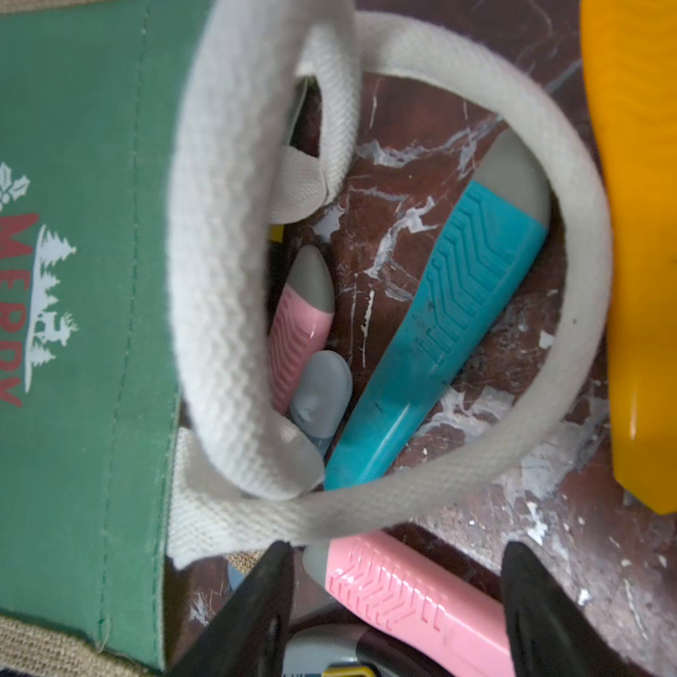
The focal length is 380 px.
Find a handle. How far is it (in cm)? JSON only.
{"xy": [401, 593], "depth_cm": 14.3}
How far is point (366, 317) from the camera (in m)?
0.175
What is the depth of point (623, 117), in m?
0.106
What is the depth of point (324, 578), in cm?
16.7
